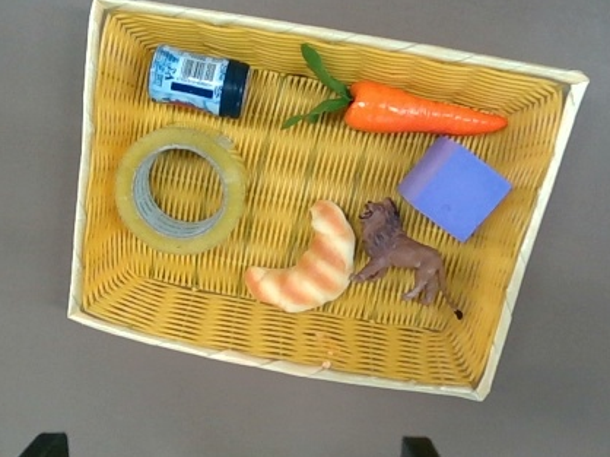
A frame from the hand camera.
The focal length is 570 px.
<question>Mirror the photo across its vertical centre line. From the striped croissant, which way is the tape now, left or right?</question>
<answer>right</answer>
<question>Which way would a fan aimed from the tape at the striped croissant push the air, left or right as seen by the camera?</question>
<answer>right</answer>
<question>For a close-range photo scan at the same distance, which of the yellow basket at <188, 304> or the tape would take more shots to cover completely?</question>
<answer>the yellow basket</answer>
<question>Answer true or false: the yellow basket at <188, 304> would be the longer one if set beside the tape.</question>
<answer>true</answer>
